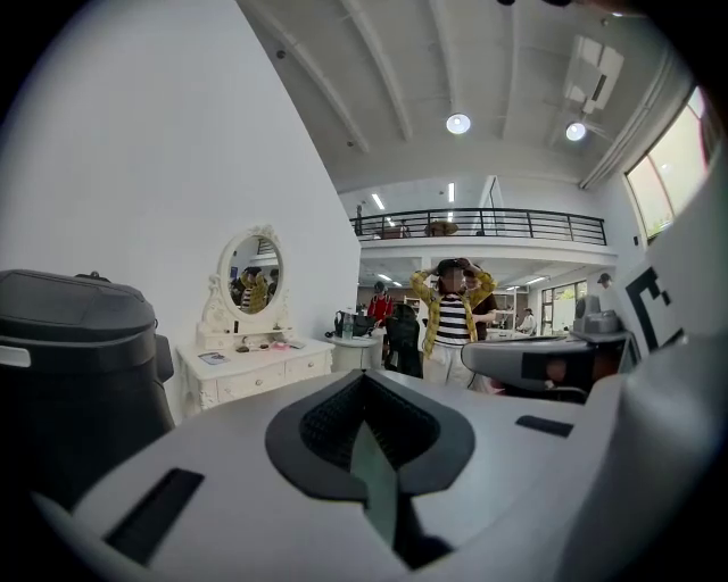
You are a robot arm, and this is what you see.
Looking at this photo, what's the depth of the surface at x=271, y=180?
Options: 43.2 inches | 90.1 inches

43.2 inches

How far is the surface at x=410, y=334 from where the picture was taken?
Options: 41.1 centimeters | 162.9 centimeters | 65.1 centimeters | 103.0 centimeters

162.9 centimeters

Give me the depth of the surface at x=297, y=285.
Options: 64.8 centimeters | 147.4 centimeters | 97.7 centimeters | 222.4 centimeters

147.4 centimeters

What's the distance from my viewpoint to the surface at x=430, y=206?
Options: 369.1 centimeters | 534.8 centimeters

534.8 centimeters

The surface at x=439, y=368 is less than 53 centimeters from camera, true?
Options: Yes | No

No

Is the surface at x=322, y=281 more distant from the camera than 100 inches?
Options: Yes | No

No

